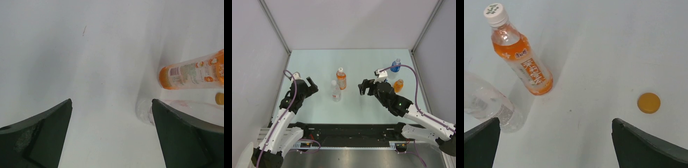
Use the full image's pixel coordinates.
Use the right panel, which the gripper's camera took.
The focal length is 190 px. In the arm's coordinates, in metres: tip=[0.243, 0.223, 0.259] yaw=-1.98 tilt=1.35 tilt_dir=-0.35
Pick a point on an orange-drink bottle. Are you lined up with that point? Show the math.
Orange-drink bottle: pixel (520, 63)
Where the gripper would land if lowered straight down: (593, 163)
Gap right in the picture: about -0.090 m
Gap up in the picture: about 0.144 m
Picture right, in the arm's axes = (cos(yaw), sin(yaw)) = (cos(-1.98), sin(-1.98)) = (-0.398, -0.917)
Picture up, in the arm's axes = (-sin(yaw), cos(yaw)) = (0.917, -0.398)
Move = gap right * picture right + gap up * picture up = -0.090 * (-0.398, -0.917) + 0.144 * (0.917, -0.398) = (0.168, 0.025) m
New position = tip + move = (0.243, 0.223) + (0.168, 0.025) = (0.411, 0.248) m
Length of the move = sqrt(0.168^2 + 0.025^2) = 0.170 m
Lined up (within 0.02 m)? 0.170 >= 0.02, so no
